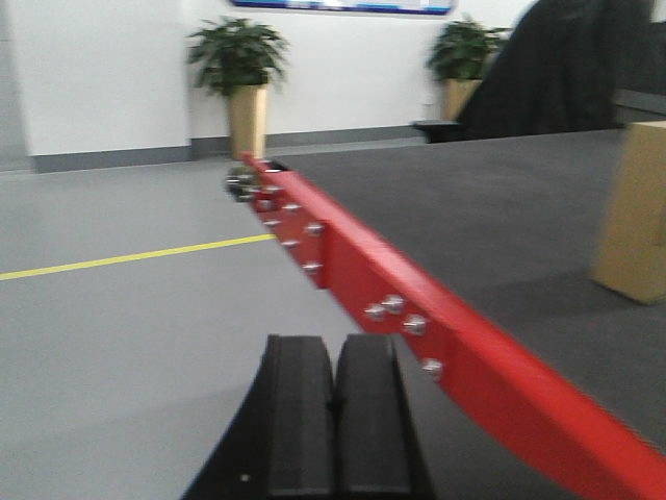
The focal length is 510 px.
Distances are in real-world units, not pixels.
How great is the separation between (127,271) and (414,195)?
1.691 m

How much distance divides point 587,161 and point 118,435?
1267 mm

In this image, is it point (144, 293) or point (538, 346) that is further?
point (144, 293)

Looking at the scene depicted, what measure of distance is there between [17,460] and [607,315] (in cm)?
135.7

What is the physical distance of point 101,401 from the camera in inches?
56.62

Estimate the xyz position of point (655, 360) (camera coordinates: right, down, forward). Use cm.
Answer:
(24.2, 9.6, 38.9)

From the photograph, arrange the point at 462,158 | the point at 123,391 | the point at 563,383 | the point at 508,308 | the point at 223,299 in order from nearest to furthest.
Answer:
the point at 563,383 → the point at 508,308 → the point at 462,158 → the point at 123,391 → the point at 223,299

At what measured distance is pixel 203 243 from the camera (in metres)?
2.450

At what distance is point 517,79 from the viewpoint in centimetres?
173.7

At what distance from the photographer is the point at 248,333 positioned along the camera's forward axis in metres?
1.764

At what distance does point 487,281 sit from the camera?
0.513 metres

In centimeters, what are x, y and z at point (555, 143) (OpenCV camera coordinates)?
(49.0, -19.8, 114.0)

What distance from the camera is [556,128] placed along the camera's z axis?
165.1cm

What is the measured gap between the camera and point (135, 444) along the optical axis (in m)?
1.305

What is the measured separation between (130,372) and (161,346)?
0.476 feet

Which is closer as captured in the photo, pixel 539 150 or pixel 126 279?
pixel 539 150

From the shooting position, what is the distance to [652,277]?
1.491ft

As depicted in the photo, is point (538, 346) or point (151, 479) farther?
point (151, 479)

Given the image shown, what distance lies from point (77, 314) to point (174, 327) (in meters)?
0.369

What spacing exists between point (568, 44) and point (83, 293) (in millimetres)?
1929

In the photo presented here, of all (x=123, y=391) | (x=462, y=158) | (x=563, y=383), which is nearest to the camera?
(x=563, y=383)

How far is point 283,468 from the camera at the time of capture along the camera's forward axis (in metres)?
0.083

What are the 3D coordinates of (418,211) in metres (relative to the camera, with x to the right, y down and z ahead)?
(0.123, -0.030, 0.728)
